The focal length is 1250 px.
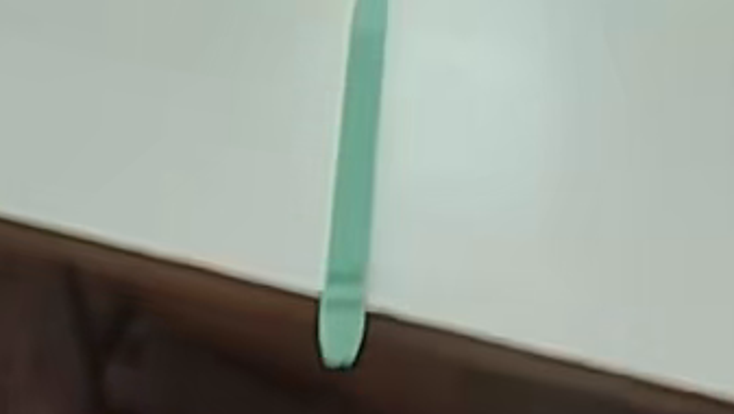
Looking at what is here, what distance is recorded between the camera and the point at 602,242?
1.667 ft

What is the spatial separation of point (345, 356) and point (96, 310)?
0.69 meters

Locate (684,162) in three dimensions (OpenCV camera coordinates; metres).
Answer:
(0.129, -0.018, 0.506)

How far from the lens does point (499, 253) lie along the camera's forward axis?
1.632 feet

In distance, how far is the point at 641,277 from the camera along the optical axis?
0.51m

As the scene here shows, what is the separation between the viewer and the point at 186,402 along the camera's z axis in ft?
3.49

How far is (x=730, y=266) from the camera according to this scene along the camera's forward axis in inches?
20.40

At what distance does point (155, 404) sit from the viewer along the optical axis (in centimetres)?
106.5

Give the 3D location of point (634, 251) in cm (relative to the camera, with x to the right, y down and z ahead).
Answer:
(11.0, 1.8, 51.3)

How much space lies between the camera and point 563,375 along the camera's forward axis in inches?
13.32

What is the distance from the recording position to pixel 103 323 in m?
1.01

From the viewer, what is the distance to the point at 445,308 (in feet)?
1.62

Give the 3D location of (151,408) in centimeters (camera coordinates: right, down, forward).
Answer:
(-18.4, 17.2, 106.5)
